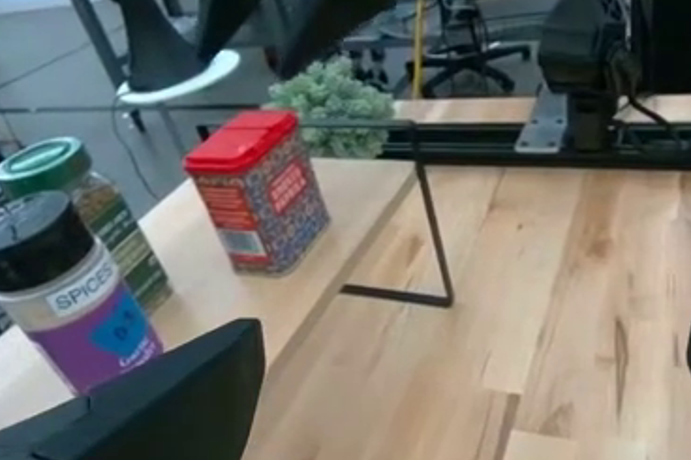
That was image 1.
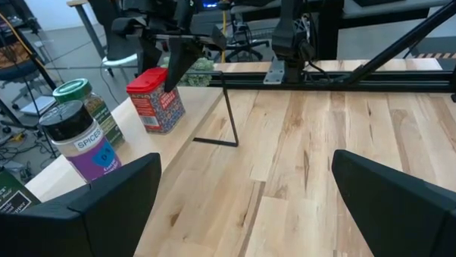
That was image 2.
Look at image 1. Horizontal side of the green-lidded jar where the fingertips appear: right
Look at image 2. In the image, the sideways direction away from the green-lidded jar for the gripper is right.
